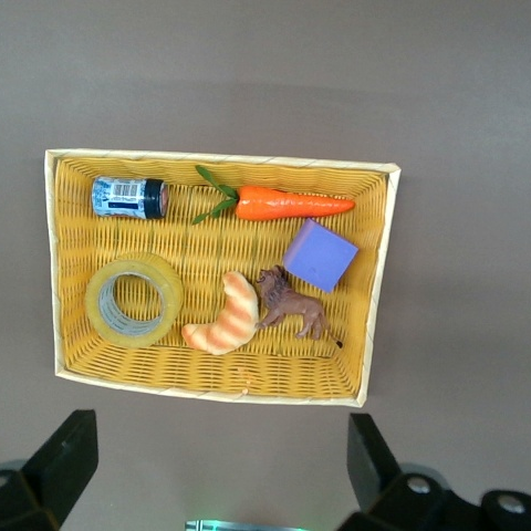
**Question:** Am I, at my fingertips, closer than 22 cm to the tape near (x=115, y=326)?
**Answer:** No

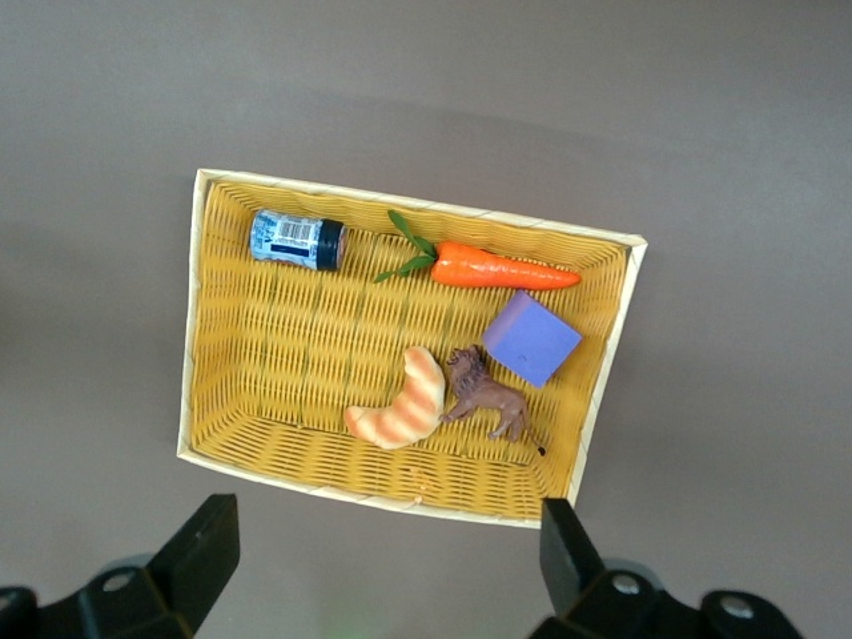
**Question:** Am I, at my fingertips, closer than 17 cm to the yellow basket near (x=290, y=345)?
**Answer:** No

